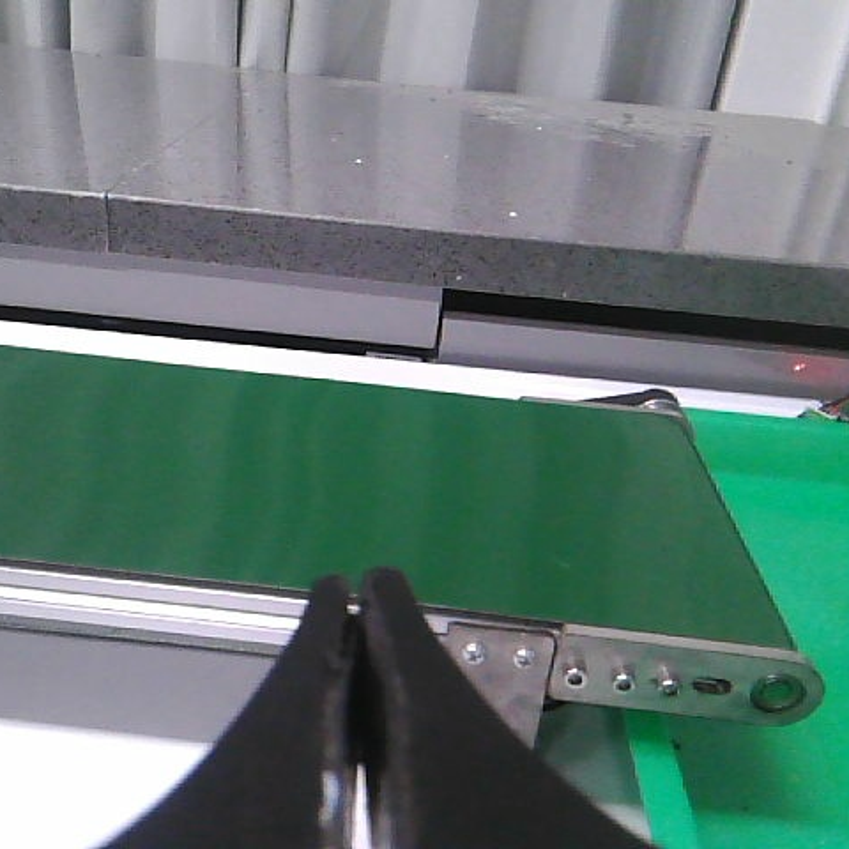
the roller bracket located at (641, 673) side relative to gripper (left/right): right
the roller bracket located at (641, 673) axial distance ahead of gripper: 12.7 cm
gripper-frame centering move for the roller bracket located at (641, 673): 8.5 cm to the right / 10.2 cm down
